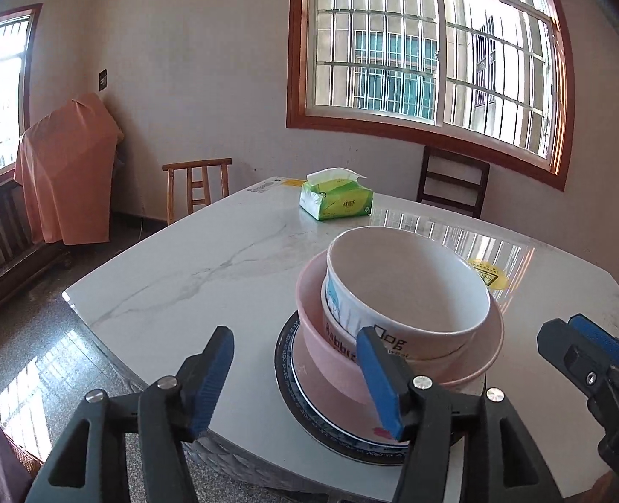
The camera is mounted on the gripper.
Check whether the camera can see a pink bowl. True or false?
True

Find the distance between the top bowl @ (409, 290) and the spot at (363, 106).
139.8 cm

